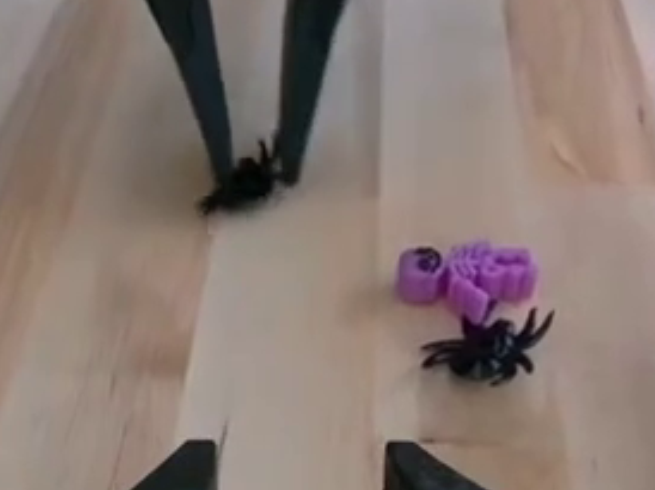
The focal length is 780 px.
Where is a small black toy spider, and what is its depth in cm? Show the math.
Position in the image: (481, 357)
Opposite edges: (423, 362), (536, 343)
Size in pixels = sqrt((536 - 423)**2 + (362 - 343)**2) = 115 px
Real size ~ 2.8 cm
Depth = focal length * real size / size in pixels = 780 * 2.8 / 115 = 19.0 cm
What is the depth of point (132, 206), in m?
0.230
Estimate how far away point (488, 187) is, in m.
0.229
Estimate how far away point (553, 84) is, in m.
0.257
